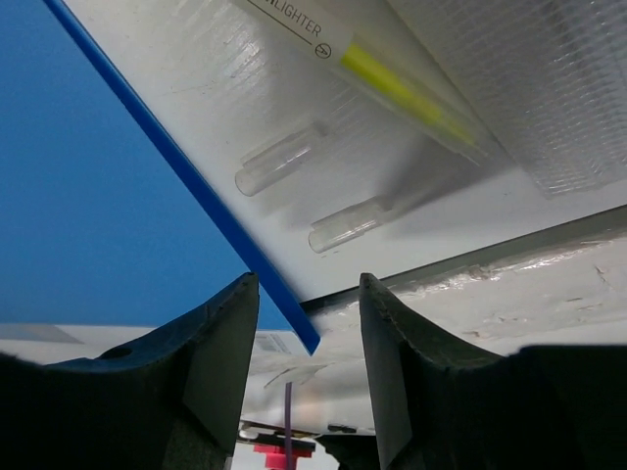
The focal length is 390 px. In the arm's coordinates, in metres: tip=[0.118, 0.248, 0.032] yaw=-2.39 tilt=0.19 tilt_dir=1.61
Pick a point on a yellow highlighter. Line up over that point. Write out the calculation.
Yellow highlighter: at (392, 88)
Where the gripper would land: (315, 231)
Error right in the image: about 0.021 m
Error up in the image: about 0.075 m
Image right, in the arm's axes = (cos(yaw), sin(yaw)) = (cos(-2.39), sin(-2.39)) = (-0.731, -0.683)
Image up, in the arm's axes = (-sin(yaw), cos(yaw)) = (0.683, -0.731)
Move = error right * image right + error up * image up = 0.021 * (-0.731, -0.683) + 0.075 * (0.683, -0.731) = (0.036, -0.069) m
Target = tip + move = (0.118, 0.248) + (0.036, -0.069) = (0.154, 0.179) m
Distance to move = sqrt(0.036^2 + (-0.069)^2) = 0.078 m
Lined up before moving (within 0.02 m)? 0.078 >= 0.02, so no
